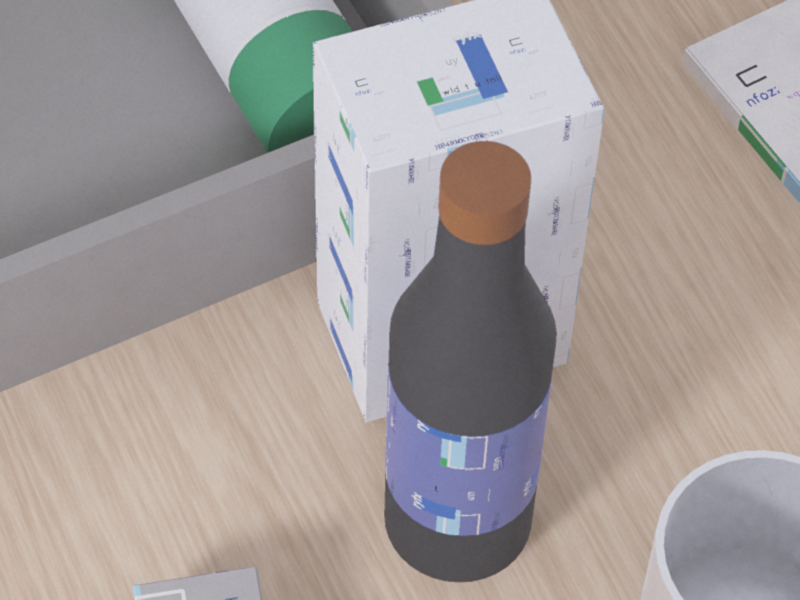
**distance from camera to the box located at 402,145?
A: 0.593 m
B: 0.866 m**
B

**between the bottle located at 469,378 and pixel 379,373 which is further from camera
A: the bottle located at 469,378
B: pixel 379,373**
B

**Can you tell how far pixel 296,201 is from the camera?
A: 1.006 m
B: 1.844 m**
A

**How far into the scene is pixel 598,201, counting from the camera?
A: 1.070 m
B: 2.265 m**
A

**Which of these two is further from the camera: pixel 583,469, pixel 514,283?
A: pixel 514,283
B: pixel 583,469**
B

